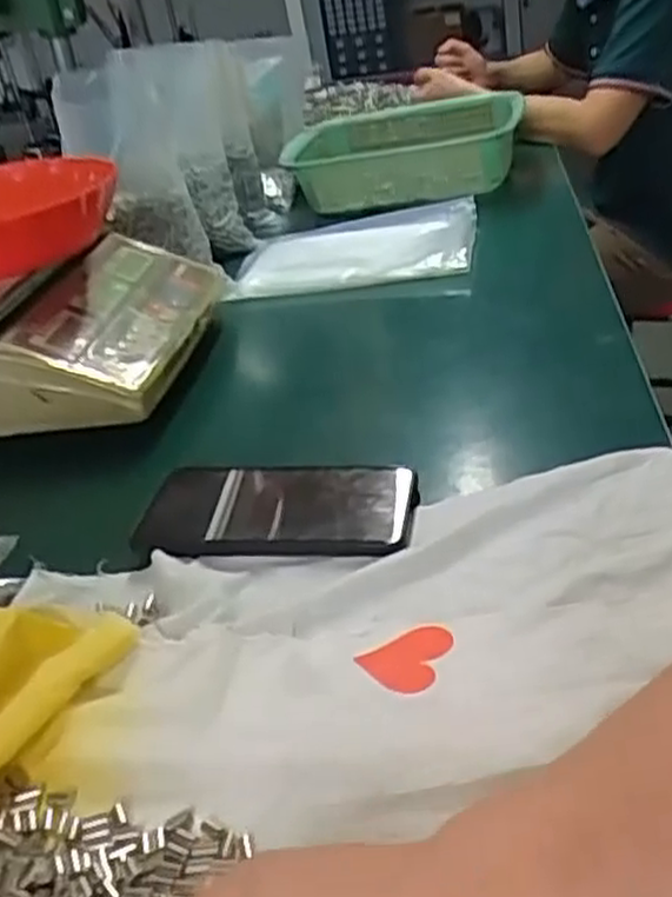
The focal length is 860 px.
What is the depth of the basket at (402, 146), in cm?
106.5
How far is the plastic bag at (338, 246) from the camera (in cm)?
91.5
